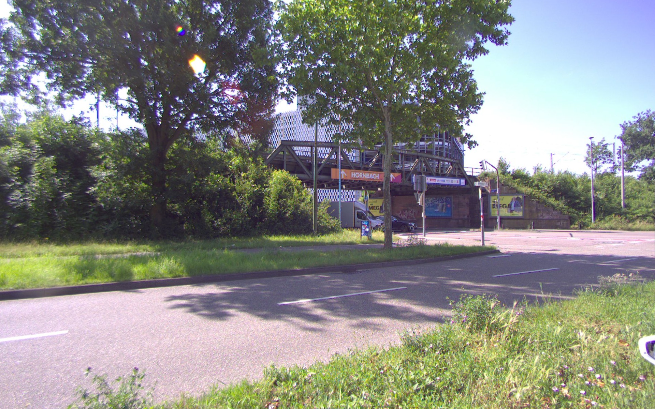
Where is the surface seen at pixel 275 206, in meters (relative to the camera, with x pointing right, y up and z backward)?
(-3.61, 0.02, -22.02)

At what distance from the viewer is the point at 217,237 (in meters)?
19.2

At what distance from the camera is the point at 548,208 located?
131 ft

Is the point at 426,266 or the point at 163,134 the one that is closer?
the point at 426,266

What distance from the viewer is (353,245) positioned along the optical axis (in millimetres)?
14834

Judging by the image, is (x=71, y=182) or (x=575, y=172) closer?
(x=71, y=182)

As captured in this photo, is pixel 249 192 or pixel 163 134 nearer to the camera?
pixel 163 134

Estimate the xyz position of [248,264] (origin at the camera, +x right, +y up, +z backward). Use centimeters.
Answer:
(-229, -155, -943)

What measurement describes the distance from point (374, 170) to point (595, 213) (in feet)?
88.5

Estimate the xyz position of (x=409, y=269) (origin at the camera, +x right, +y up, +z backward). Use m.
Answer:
(2.34, -1.76, -9.88)

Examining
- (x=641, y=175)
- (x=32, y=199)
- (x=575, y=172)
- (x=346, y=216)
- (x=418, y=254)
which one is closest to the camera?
(x=418, y=254)

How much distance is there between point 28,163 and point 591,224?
50.7m

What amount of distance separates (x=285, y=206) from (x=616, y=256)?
55.8 feet

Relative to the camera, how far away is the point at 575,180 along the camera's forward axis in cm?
4511

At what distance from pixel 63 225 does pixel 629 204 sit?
183 feet

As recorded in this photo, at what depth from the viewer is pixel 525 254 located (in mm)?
13534

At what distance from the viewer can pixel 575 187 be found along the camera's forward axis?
41.6 m

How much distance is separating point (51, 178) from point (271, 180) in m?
12.2

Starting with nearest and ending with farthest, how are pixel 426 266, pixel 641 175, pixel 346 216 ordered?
pixel 426 266
pixel 346 216
pixel 641 175

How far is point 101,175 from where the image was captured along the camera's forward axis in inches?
626

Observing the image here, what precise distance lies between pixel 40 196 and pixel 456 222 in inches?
1645

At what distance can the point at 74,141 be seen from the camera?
70.1 feet

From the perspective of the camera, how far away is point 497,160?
45.5 metres
